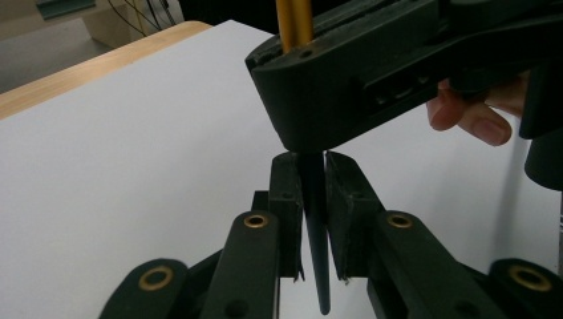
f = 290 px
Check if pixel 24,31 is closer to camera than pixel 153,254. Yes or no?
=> No.
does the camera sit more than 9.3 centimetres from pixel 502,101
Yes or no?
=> Yes.
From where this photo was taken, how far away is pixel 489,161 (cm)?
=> 28.1 centimetres, roughly.
